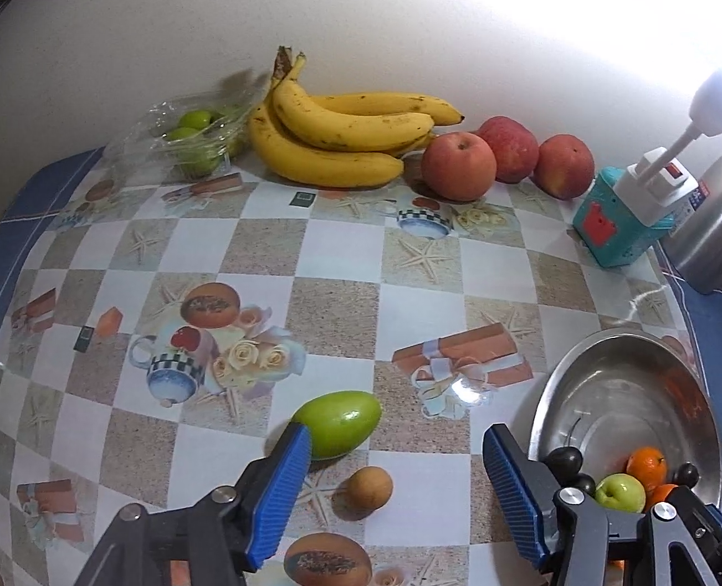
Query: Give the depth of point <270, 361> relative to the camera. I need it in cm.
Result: The depth of point <270, 361> is 22.8 cm.
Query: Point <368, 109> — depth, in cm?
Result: Looking through the camera, point <368, 109> is about 31.5 cm away.
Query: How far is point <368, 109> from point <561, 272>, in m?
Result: The distance of point <368, 109> from point <561, 272> is about 0.249 m.
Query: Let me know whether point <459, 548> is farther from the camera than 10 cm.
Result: Yes.
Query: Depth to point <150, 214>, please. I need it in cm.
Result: The camera sees point <150, 214> at a depth of 30.6 cm.
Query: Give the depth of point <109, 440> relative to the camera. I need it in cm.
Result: The range from the camera to point <109, 440> is 18.6 cm.
